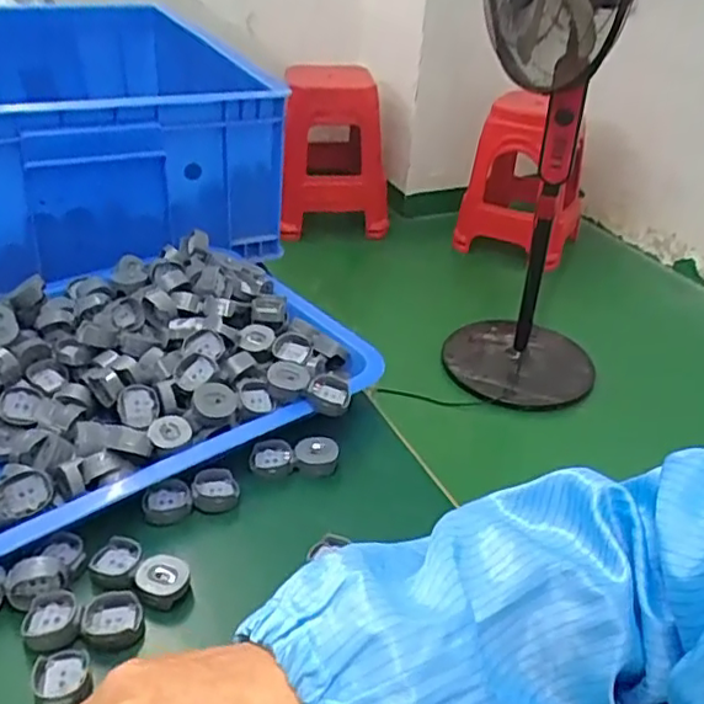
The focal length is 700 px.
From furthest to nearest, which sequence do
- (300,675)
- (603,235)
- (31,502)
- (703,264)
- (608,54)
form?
1. (603,235)
2. (703,264)
3. (608,54)
4. (31,502)
5. (300,675)

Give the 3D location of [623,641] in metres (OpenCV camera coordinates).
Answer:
(0.123, 0.131, 0.317)

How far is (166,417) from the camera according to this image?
0.45 metres

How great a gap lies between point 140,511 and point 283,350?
15.5 cm

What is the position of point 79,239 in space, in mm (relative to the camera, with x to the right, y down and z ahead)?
(-241, -99, 619)

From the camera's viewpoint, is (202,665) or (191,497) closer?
(202,665)

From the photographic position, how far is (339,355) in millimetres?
525

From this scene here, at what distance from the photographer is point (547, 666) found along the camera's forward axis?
0.32 metres

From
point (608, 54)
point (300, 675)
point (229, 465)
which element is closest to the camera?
point (300, 675)

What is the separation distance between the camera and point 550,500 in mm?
376

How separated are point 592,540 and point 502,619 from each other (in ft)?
0.22

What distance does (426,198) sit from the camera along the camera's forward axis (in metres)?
2.46

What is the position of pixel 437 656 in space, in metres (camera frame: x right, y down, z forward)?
(0.033, 0.116, 0.268)

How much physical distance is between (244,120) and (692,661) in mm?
529

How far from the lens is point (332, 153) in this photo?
2.57m

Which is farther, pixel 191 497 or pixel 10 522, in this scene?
pixel 191 497

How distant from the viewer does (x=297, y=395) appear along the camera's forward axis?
1.556 ft

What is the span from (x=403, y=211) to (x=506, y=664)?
2291 mm

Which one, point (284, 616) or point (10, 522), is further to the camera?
point (10, 522)

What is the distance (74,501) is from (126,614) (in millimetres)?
71

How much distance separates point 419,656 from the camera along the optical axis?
26.6cm

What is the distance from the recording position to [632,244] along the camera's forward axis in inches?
96.91

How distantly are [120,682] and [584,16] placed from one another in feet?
4.08
